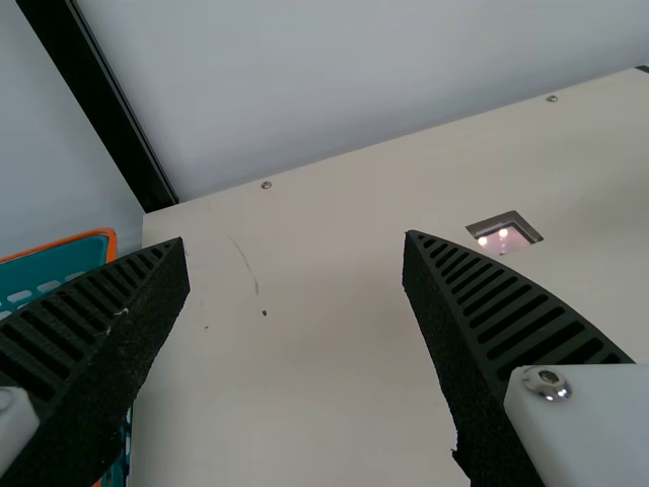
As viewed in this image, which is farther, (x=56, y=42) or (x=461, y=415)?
(x=56, y=42)

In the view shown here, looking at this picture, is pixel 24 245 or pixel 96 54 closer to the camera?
pixel 96 54

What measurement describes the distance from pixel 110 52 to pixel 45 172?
18.3 cm

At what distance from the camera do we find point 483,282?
0.099m

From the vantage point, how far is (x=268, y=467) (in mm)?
294

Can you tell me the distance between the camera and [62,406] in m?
0.071

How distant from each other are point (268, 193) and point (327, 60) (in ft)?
0.608

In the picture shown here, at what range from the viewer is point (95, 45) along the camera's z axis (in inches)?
16.19

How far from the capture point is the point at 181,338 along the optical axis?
1.252ft

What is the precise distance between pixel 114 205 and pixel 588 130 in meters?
0.643

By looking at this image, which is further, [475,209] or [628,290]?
[475,209]

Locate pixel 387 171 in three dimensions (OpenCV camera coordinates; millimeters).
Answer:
(81, -84, 508)

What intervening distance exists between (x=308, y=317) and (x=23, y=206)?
423mm

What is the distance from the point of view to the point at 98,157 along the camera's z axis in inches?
19.78

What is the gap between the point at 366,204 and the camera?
474 mm

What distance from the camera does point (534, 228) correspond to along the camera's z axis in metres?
0.412

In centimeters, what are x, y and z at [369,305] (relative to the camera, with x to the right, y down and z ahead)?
(4.3, 6.5, 37.7)

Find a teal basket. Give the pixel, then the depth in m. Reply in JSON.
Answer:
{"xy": [61, 260], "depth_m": 0.438}
